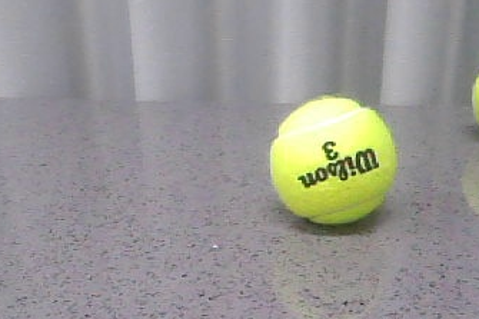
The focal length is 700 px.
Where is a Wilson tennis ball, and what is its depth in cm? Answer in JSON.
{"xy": [332, 148], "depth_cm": 35.1}
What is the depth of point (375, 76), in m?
0.64
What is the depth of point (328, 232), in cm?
37.7
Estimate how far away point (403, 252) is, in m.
0.35
